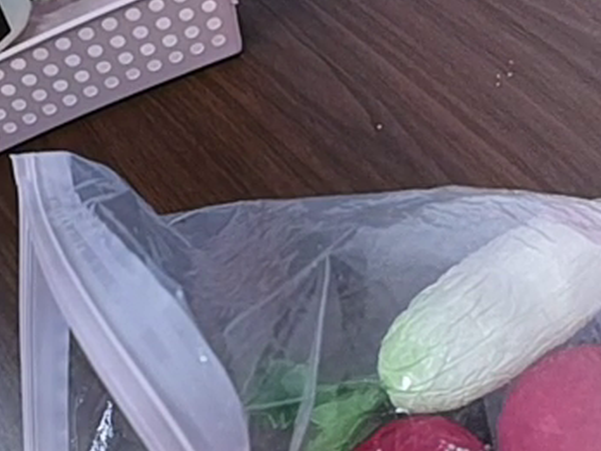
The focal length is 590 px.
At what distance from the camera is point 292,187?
1.096 ft

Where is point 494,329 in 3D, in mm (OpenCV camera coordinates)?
(74, 38, 211)

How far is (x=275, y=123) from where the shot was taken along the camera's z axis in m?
0.36

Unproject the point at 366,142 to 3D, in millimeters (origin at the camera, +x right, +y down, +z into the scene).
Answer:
(40, -49, 345)

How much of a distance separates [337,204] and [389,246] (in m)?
0.04

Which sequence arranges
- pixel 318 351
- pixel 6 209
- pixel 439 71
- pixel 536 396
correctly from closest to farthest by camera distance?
pixel 536 396
pixel 318 351
pixel 6 209
pixel 439 71

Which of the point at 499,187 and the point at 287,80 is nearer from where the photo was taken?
the point at 499,187

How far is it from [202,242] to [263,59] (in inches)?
5.65

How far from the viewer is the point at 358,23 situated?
39.3 centimetres

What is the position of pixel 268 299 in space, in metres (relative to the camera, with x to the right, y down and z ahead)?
(-0.015, 0.036, 0.283)

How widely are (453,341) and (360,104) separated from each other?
0.19 meters

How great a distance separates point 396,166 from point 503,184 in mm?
63

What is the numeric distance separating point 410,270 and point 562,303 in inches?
3.46

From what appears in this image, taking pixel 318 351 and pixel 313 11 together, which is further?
pixel 313 11

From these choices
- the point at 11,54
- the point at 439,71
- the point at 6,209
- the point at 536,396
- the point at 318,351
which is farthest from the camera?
the point at 439,71

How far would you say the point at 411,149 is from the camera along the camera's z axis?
34.0 cm

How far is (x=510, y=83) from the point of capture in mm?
360

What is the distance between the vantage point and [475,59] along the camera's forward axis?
37.0 cm

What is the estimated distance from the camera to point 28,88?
0.33 meters

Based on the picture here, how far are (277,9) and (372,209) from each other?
0.589 ft

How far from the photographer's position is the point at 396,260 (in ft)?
0.96

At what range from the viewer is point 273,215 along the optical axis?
320mm

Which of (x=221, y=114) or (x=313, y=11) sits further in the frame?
(x=313, y=11)
